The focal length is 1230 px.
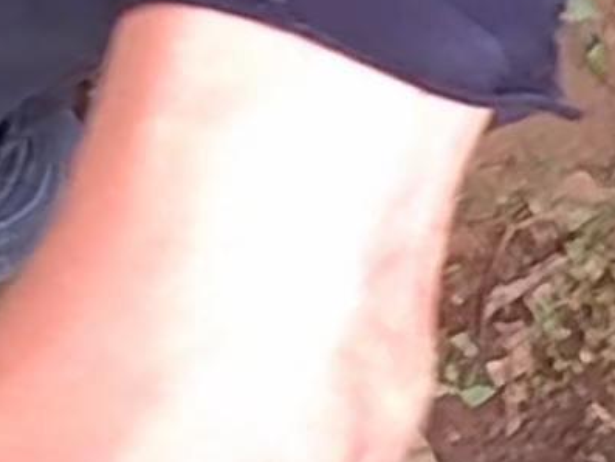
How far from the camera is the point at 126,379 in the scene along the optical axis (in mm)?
138

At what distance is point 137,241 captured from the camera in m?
0.143

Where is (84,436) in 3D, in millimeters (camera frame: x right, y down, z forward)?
(-25, 23, 136)

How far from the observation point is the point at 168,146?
144 mm

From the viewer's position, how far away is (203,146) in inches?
5.71

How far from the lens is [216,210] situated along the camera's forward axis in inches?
5.72

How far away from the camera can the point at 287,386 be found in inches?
5.67

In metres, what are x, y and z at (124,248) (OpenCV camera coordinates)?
(-0.021, 0.002, 0.143)

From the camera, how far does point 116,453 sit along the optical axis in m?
0.134

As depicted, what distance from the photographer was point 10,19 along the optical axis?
412 millimetres

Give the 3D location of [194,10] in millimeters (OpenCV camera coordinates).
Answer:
(-13, -26, 146)

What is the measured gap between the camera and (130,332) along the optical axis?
140mm
